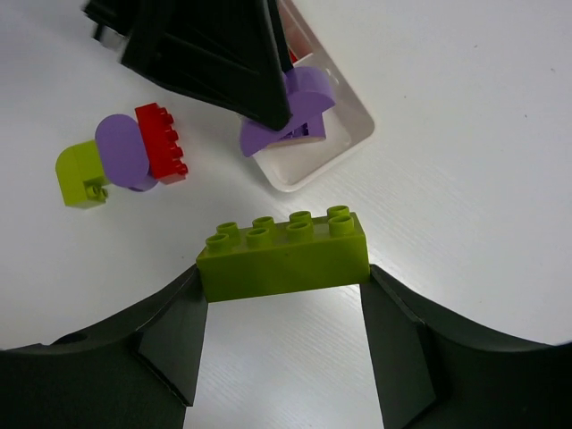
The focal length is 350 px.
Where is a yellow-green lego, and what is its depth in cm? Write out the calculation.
Location: (302, 254)
Opposite edges: (197, 265), (366, 242)
Size in the image = √((366 − 197)² + (265 − 242)²) = 171 px
Physical size ≈ 6.2 cm
Depth = focal length × physical size / size in the image = 350 × 6.2 / 171 = 12.7 cm
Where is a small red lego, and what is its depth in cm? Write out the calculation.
Location: (154, 118)
Opposite edges: (150, 103), (172, 183)
Size in the image = √((172 − 150)² + (183 − 103)²) = 83 px
Physical size ≈ 6.8 cm
Depth = focal length × physical size / size in the image = 350 × 6.8 / 83 = 28.7 cm
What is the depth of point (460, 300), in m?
0.323
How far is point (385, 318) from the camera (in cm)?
10.8
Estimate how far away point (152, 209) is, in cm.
31.8
